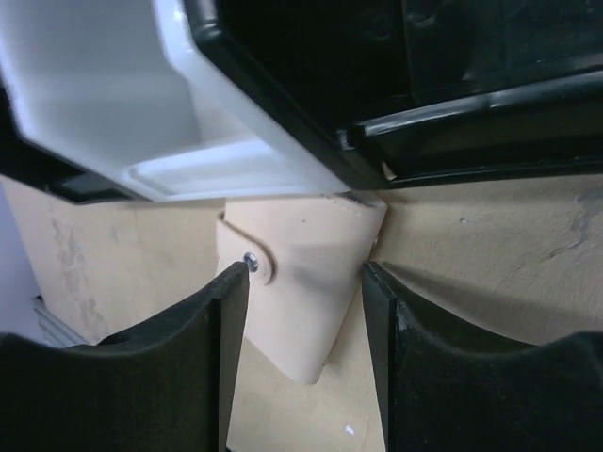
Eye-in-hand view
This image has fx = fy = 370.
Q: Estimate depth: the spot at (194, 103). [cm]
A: The depth is 19.5 cm.
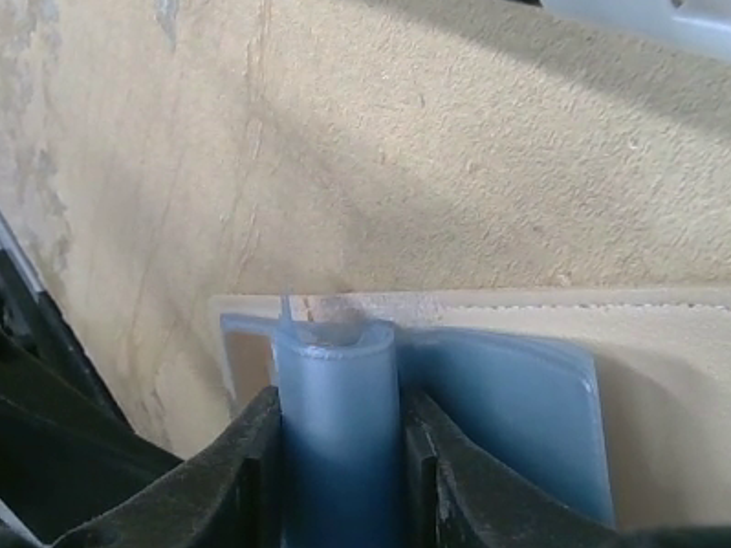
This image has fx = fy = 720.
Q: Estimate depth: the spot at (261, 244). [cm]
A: The depth is 19.1 cm.
